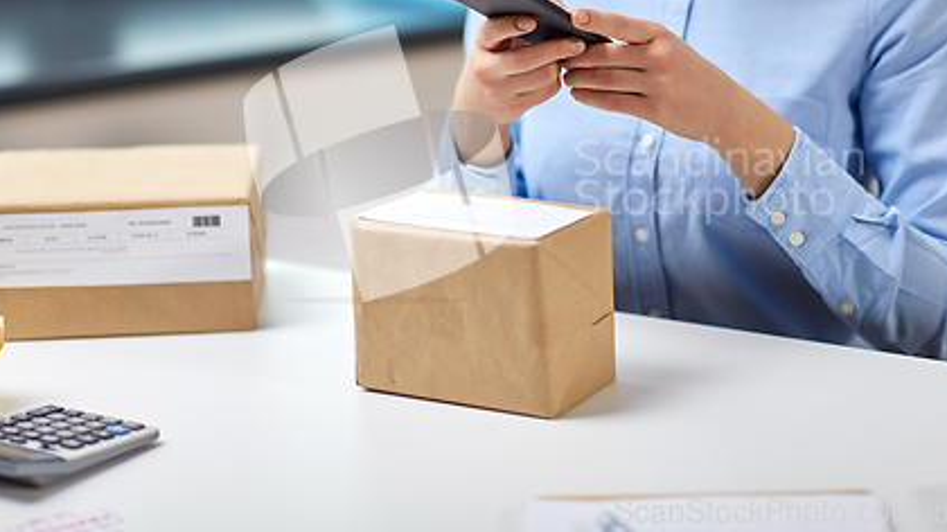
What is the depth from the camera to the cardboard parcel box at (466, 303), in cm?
167.6
